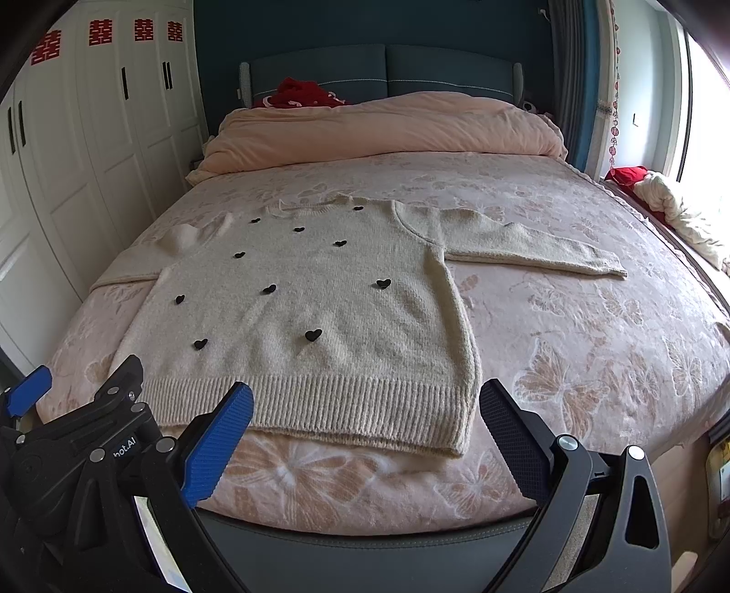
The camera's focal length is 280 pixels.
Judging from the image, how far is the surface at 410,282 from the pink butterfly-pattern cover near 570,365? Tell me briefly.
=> Just about 241 mm.
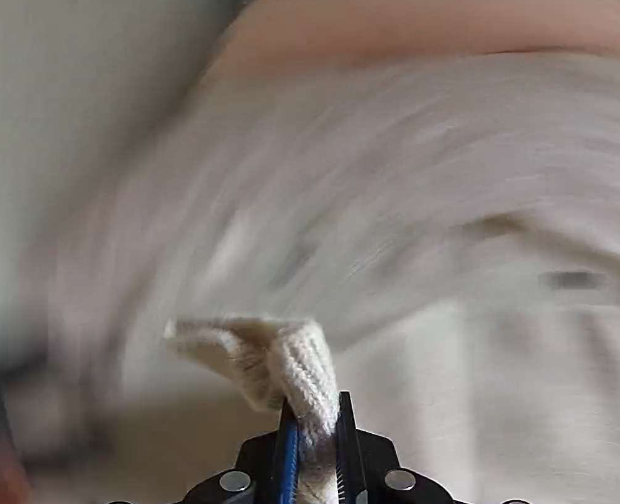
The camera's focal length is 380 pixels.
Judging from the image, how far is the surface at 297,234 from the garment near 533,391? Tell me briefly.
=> Just about 227 mm.
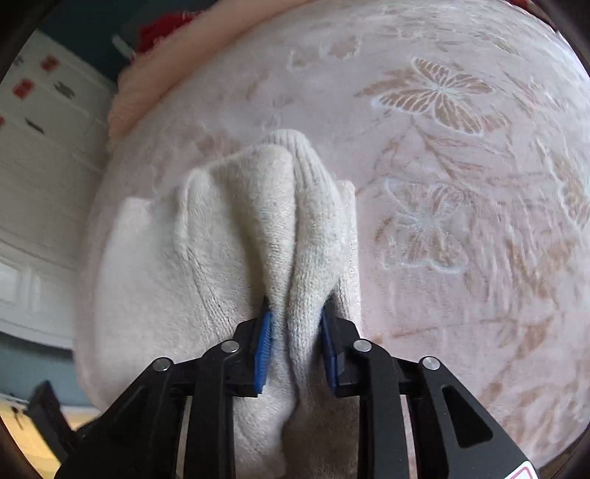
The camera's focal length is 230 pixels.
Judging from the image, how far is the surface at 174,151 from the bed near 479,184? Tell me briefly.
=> Just about 418 mm.
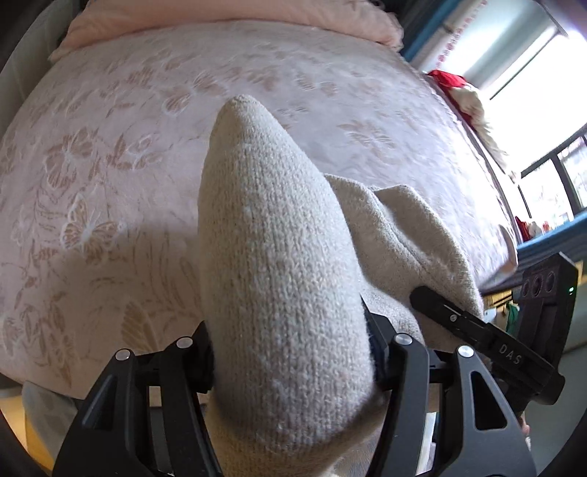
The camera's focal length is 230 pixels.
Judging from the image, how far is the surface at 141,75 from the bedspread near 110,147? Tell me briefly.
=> Just about 234 mm.
